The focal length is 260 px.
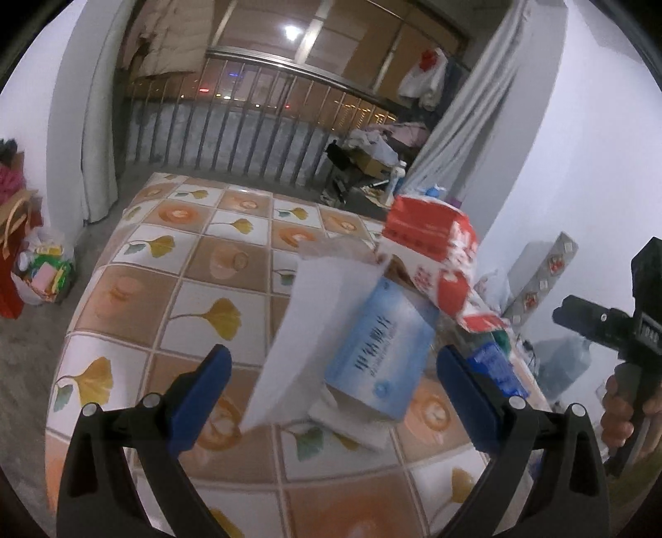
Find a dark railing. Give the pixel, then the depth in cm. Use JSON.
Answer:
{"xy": [257, 124], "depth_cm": 182.0}

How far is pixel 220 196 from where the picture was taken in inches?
17.14

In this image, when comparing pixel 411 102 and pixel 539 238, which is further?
pixel 411 102

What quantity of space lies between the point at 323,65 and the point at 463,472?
8.526 feet

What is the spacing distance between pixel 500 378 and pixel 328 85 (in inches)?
93.01

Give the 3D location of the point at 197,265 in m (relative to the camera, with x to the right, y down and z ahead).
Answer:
(-0.155, -0.017, 0.268)

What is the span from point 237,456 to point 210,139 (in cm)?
231.5

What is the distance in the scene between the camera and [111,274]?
19.6 centimetres

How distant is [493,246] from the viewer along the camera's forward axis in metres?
1.300

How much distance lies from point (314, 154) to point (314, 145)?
8.1cm

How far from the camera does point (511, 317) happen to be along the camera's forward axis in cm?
135.0

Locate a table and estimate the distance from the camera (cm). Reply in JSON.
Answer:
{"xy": [137, 290], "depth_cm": 19.9}

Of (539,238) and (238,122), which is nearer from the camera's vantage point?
(539,238)

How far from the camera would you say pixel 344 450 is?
0.534 feet

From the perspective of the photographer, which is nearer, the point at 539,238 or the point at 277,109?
the point at 539,238

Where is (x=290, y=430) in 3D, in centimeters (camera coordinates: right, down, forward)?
(-3.0, 11.1, 16.3)

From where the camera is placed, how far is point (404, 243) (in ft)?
0.851

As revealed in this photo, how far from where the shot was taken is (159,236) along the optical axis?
0.905 feet

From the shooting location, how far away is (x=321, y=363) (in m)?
0.185
